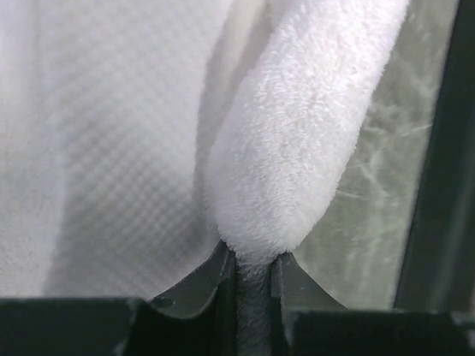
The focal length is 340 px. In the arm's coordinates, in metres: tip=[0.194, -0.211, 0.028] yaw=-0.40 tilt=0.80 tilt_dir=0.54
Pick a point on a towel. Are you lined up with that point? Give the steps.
Towel: at (172, 124)
Going straight down, the gripper lands at: (242, 231)
Gap right in the picture ~ -0.031 m
Gap up in the picture ~ 0.051 m
Picture right, in the arm's axes = (cos(yaw), sin(yaw)) = (cos(-0.40), sin(-0.40)) = (0.921, -0.389)
Picture up, in the arm's axes = (-sin(yaw), cos(yaw)) = (0.389, 0.921)
Move = gap right * picture right + gap up * picture up = -0.031 * (0.921, -0.389) + 0.051 * (0.389, 0.921) = (-0.009, 0.059) m
New position = tip + move = (0.194, -0.211) + (-0.009, 0.059) = (0.185, -0.152) m
Distance to move = sqrt((-0.009)**2 + 0.059**2) = 0.060 m
Lined up (within 0.02 m)? 0.060 >= 0.02, so no
